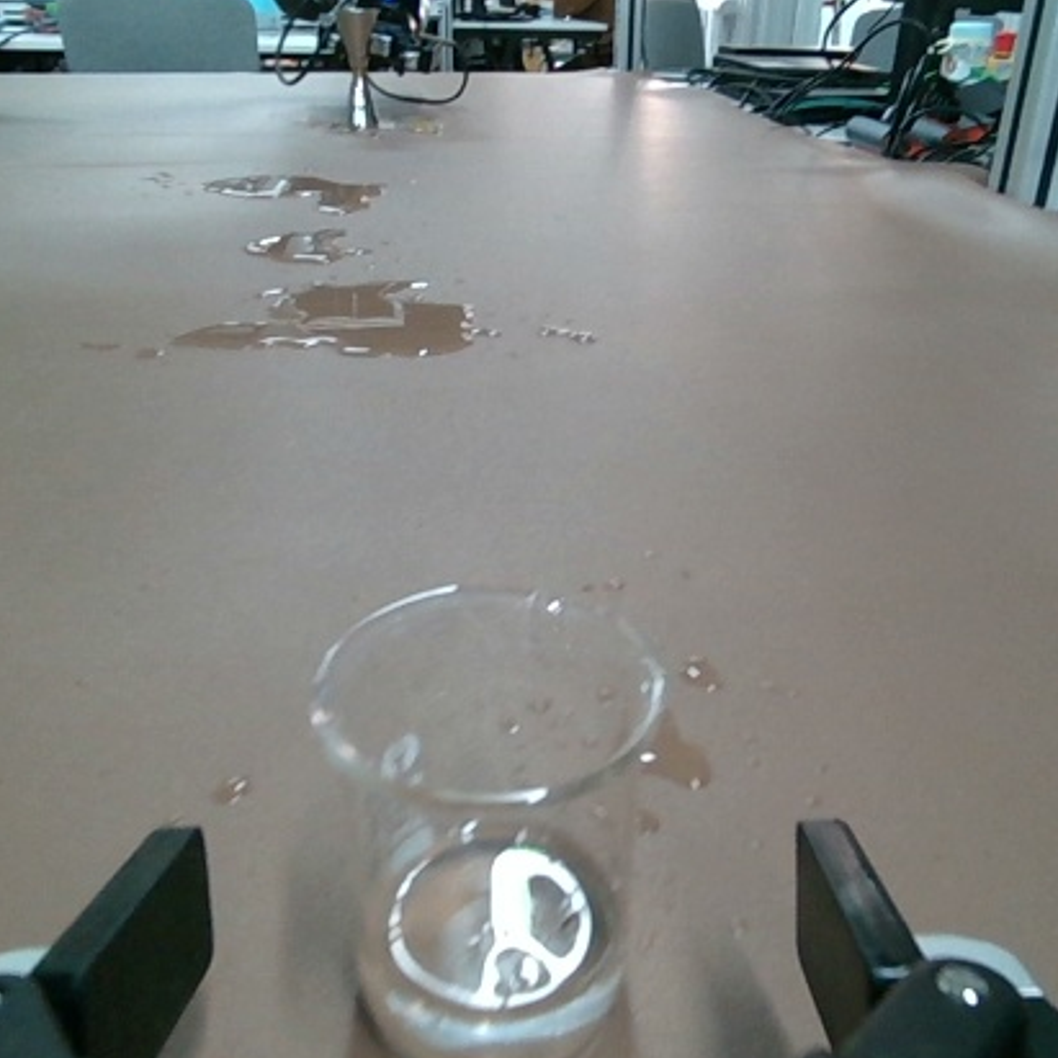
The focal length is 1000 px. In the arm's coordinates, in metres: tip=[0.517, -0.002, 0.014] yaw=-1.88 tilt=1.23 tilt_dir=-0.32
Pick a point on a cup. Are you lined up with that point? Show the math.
Cup: at (490, 719)
Going straight down, the gripper lands at: (505, 943)
Offset right in the image ≈ -0.007 m
Offset up in the image ≈ 0.060 m
Image right, in the arm's axes = (cos(yaw), sin(yaw)) = (cos(-1.88), sin(-1.88)) = (-0.304, -0.953)
Image up, in the arm's axes = (-sin(yaw), cos(yaw)) = (0.953, -0.304)
Move = offset right × image right + offset up × image up = -0.007 × (-0.304, -0.953) + 0.060 × (0.953, -0.304) = (0.059, -0.012) m
Goal = tip + move = (0.517, -0.002) + (0.059, -0.012) = (0.576, -0.014) m
Length of the move = √(0.059² + (-0.012)²) = 0.060 m
Lined up (within 0.02 m)? 0.060 ≥ 0.02, so no
